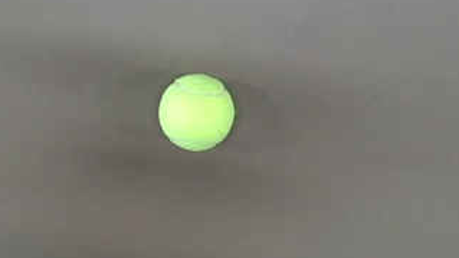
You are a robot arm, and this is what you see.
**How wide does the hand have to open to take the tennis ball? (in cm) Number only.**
6.3

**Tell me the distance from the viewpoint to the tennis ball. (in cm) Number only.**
46.4

